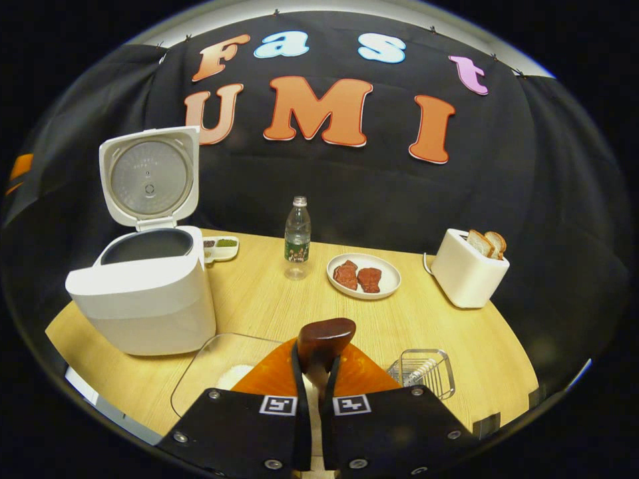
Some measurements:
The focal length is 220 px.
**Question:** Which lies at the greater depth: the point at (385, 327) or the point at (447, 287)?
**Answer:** point at (447, 287)

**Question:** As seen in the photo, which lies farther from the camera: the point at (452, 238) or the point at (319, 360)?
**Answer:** point at (452, 238)

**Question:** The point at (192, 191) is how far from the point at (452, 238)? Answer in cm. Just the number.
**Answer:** 66.4

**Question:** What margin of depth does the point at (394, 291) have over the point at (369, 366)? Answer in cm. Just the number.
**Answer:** 41.9

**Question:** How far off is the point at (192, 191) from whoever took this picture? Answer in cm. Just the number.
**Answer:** 38.4

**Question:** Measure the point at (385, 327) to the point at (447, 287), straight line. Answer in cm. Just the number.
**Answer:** 23.5

